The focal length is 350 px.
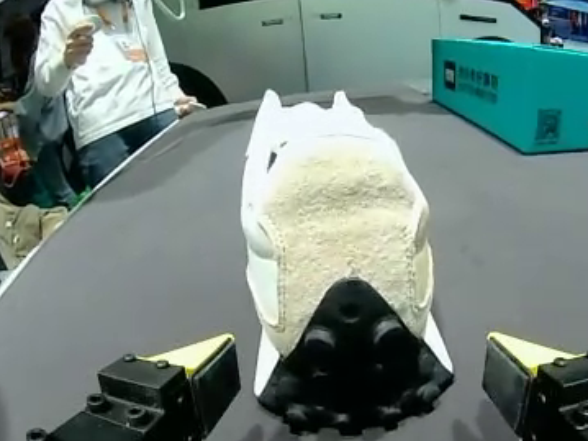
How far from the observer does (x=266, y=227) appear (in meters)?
0.11

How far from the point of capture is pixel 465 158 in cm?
37.7

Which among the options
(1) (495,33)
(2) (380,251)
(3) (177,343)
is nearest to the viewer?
(2) (380,251)

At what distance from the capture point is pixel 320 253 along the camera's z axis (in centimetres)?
10.0

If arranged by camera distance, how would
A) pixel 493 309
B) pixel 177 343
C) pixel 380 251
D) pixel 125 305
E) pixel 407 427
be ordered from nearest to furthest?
pixel 380 251 → pixel 407 427 → pixel 493 309 → pixel 177 343 → pixel 125 305

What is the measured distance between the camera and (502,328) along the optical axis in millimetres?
159

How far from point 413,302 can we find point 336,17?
2554 mm

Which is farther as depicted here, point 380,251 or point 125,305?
point 125,305

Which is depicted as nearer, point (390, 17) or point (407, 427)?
point (407, 427)

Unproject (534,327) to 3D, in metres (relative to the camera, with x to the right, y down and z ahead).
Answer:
(0.130, 0.061, 0.152)

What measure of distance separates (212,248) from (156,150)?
0.45 m

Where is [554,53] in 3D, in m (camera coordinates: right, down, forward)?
(0.300, -0.205, 0.293)

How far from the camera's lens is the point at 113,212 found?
0.40 metres

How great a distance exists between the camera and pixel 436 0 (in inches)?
82.03

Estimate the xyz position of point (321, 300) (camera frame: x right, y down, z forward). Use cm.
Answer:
(0.8, 2.4, 10.1)

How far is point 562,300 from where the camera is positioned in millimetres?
160

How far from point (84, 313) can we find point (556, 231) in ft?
1.25

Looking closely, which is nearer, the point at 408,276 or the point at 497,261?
the point at 408,276

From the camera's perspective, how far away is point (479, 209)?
0.27 meters

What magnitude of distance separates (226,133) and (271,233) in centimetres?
57.7

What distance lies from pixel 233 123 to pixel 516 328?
66.8 cm

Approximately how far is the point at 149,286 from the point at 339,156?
0.704 feet

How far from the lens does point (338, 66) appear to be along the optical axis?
2.35 m
